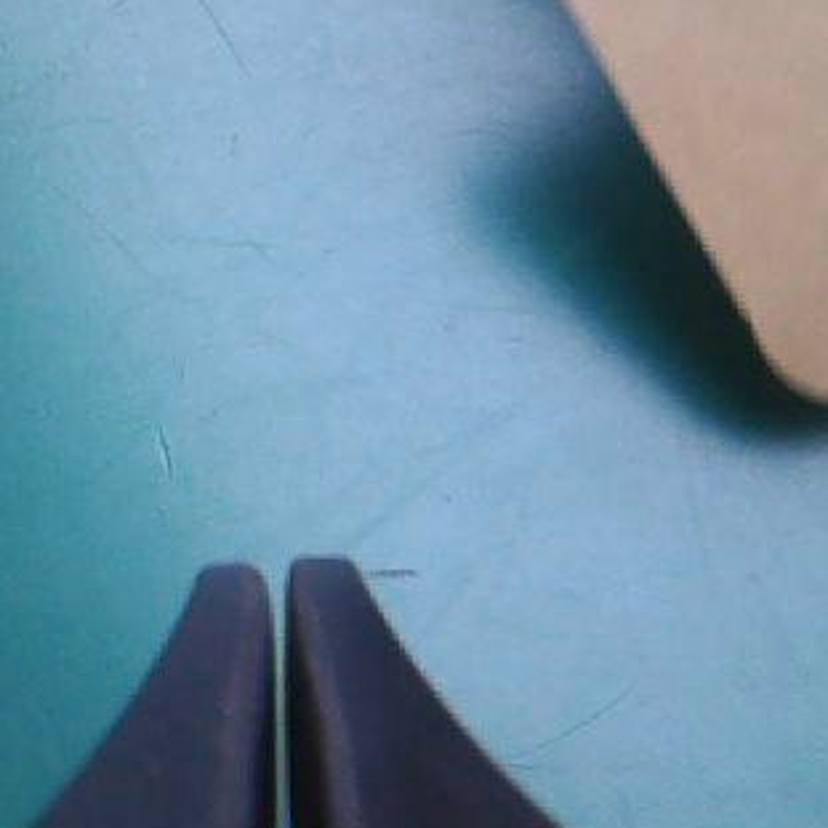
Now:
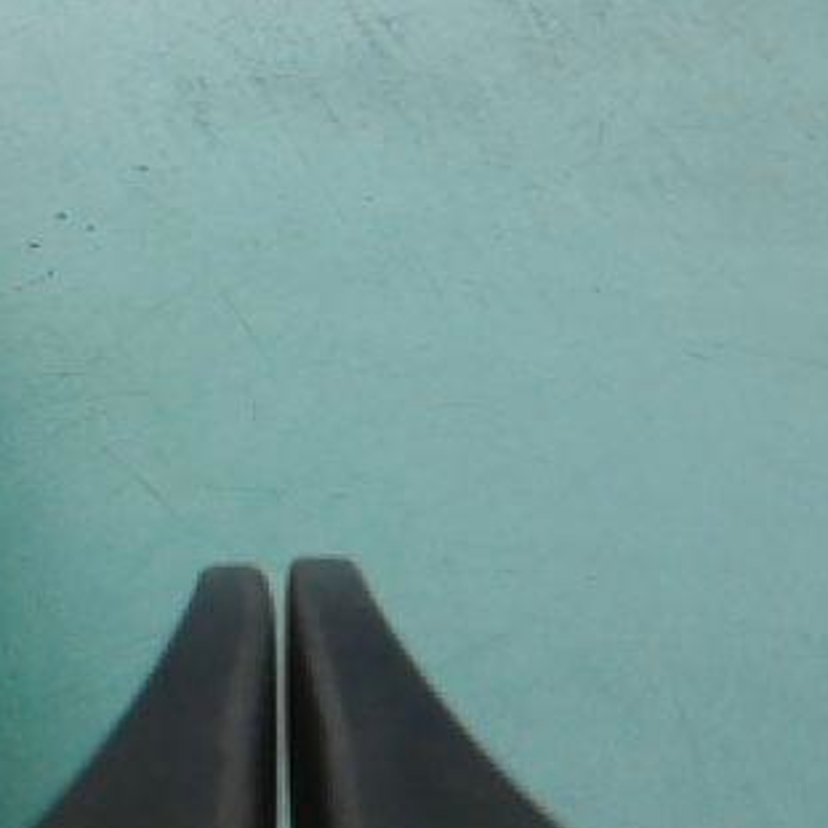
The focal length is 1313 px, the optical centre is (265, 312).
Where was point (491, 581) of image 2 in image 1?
[494, 352]
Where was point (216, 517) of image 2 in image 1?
[193, 278]
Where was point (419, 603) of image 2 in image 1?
[415, 378]
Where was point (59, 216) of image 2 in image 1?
out of view
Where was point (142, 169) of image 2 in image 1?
out of view
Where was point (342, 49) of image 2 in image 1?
out of view
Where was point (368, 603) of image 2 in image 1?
on the gripper
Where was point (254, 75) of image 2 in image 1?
out of view
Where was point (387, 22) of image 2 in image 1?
out of view
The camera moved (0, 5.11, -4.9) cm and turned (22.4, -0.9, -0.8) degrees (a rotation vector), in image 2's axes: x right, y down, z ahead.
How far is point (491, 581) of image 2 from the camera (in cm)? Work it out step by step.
Same point in image 1: (494, 352)
Lens distortion: small
With the camera's turn undone = (494, 352) rotated by (-22.4, 0.9, 0.8) degrees = (534, 905)
Disparity in y = 905 - 581 = 324 px
Pixels from centre = 905 - 312 = 593 px
Depth = (focal length · move down - pixels from centre · move ahead) / disparity = (1313 · 5.11 - 593 · (-4.9)) / 324 = (6709.43 - (-2905.7)) / 324 = 9615.13 / 324 = 29.7 cm
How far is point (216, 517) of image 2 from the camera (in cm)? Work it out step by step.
Same point in image 1: (193, 278)
Lens distortion: small
With the camera's turn undone = (193, 278) rotated by (-22.4, 0.9, 0.8) degrees = (206, 813)
Disparity in y = 813 - 517 = 296 px
Pixels from centre = 813 - 312 = 501 px
Depth = (focal length · move down - pixels from centre · move ahead) / disparity = (1313 · 5.11 - 501 · (-4.9)) / 296 = (6709.43 - (-2454.9)) / 296 = 9164.33 / 296 = 31.0 cm
